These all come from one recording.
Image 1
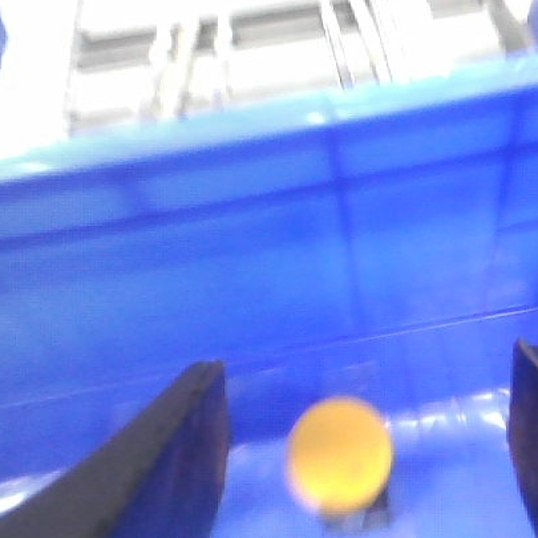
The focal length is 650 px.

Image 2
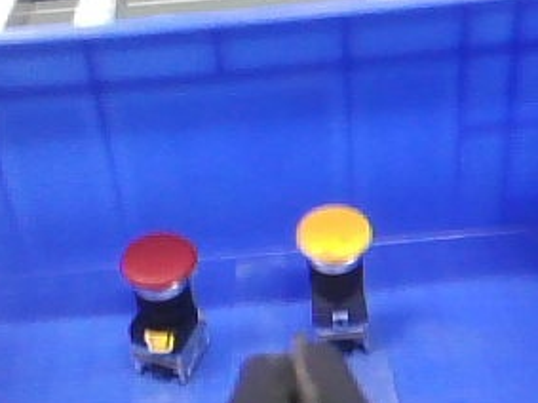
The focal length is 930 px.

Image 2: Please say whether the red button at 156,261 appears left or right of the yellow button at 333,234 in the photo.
Left
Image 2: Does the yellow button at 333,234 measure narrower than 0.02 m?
Nope
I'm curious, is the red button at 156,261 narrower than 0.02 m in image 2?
Nope
